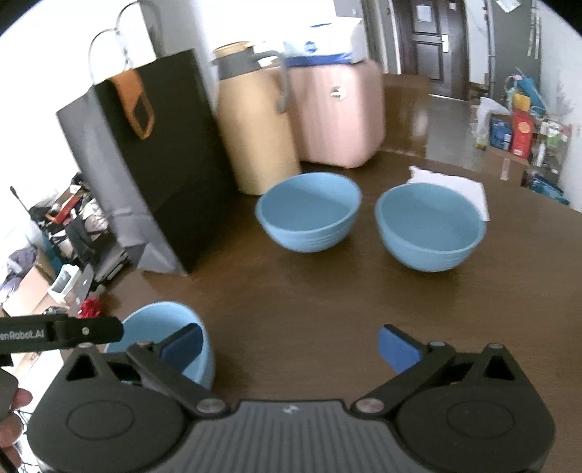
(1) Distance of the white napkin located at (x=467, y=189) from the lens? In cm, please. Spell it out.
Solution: Forty-five centimetres.
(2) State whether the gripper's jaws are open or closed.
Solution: open
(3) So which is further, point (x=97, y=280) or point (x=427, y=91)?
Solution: Point (x=427, y=91).
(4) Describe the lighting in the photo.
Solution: bright indoor light
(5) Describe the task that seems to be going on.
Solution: A hand-held gripper seems to be handling the blue bowls on a table.
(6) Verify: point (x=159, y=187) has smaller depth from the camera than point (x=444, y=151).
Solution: Yes.
